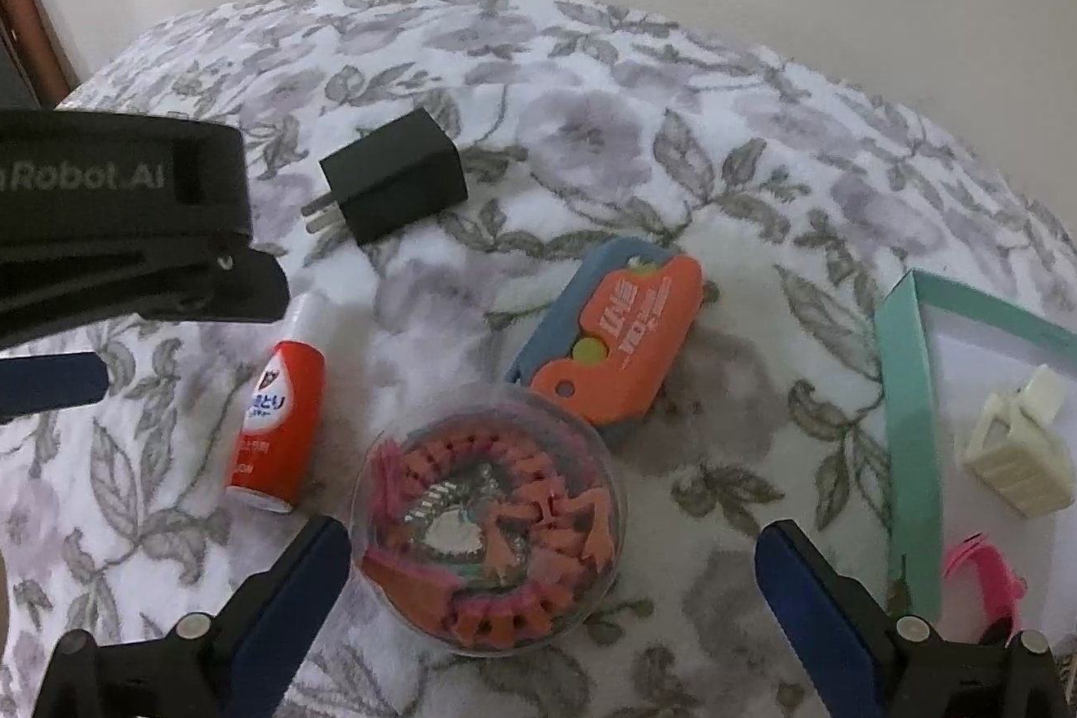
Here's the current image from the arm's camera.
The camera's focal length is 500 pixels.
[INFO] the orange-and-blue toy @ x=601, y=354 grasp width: 42 mm
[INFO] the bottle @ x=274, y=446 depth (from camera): 137 mm
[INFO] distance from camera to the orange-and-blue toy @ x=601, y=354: 151 mm
